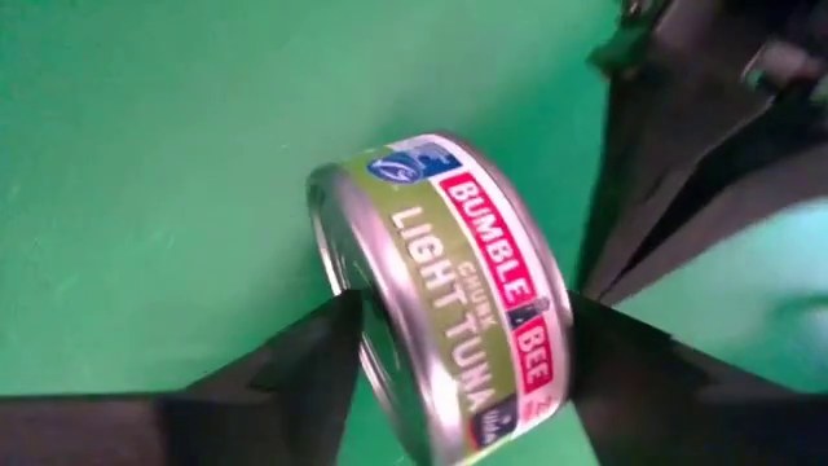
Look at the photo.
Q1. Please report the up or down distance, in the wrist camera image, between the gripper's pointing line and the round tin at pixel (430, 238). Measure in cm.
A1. up by 2.8 centimeters

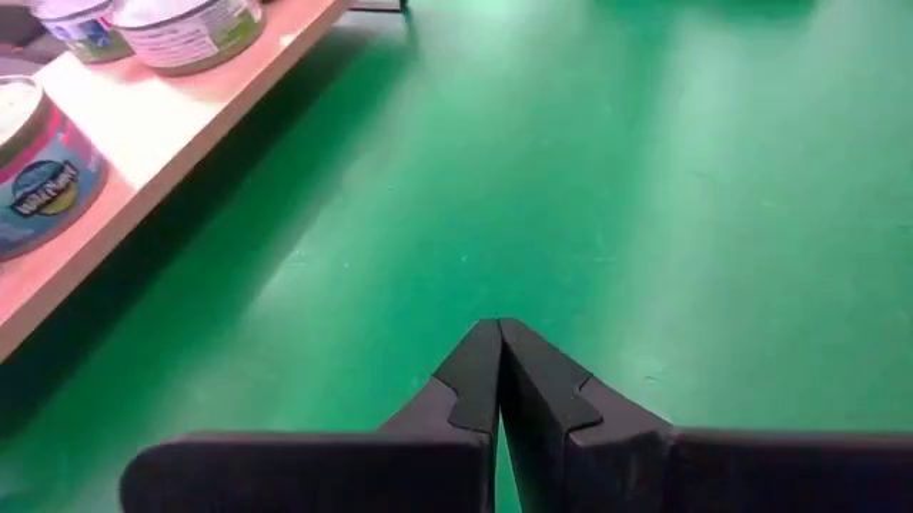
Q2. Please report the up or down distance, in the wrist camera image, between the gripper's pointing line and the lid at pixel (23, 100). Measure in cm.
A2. up by 5.3 centimeters

